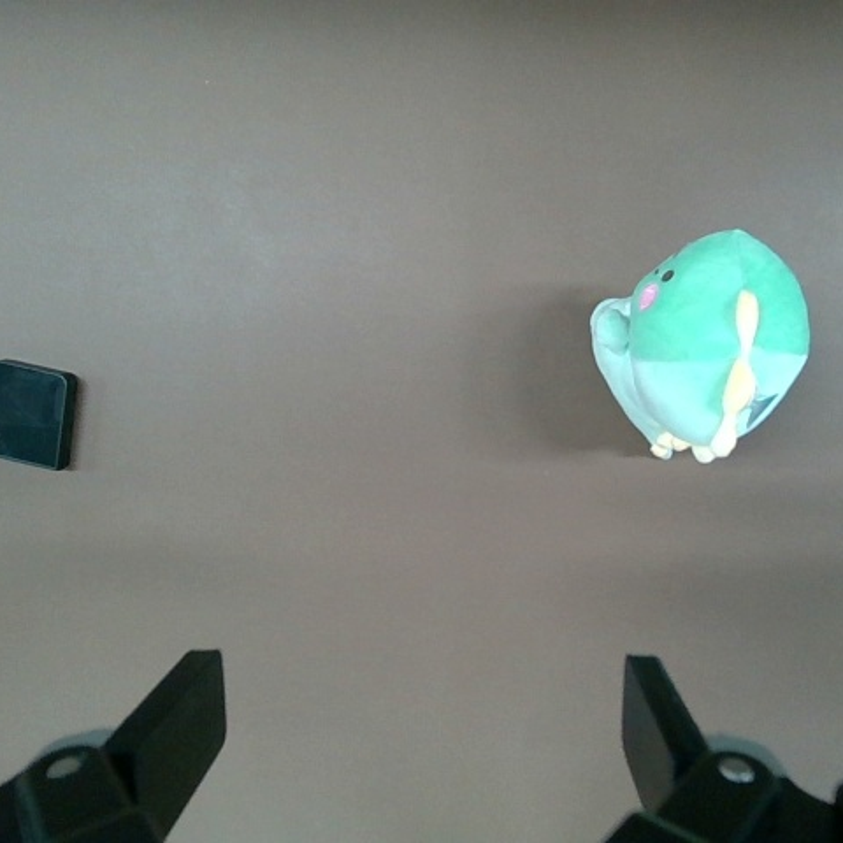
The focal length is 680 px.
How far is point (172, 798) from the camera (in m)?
0.126
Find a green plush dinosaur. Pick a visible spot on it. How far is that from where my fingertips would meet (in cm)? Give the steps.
Where the fingertips would meet: at (430, 671), depth ≈ 16.4 cm
Green plush dinosaur: at (703, 352), depth ≈ 38.4 cm
Ahead = object depth − fingertip depth = 38.4 − 16.4 = 22.0 cm
Right of the fingertips ≈ 14.0 cm
Down from the fingertips ≈ -10.1 cm
Distance = √(ahead² + right² + down²) = √(22.0² + 14.0² + (-10.1)²) = 28.0 cm
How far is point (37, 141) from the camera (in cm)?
56.2
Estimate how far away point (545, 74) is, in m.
0.533
